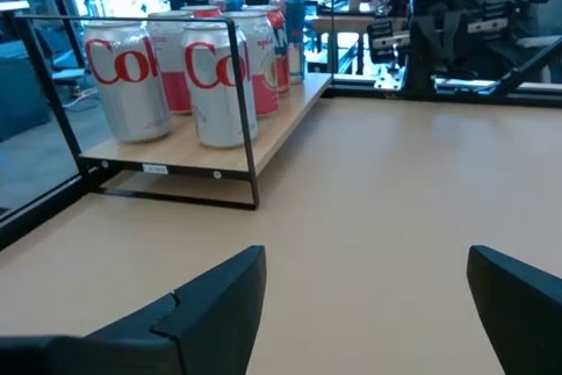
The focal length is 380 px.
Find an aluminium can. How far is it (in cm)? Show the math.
Location: (119, 50)
Opposite edges: (111, 20), (142, 139)
Apparent size = √((142 − 111)² + (139 − 20)²) = 123 px
Physical size ≈ 12.1 cm
Depth = focal length × physical size ÷ apparent size = 380 × 12.1 ÷ 123 = 37.4 cm
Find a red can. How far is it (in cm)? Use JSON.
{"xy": [272, 9], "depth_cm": 48.2}
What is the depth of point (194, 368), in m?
0.063
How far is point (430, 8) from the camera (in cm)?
48.7
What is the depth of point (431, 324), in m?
0.271
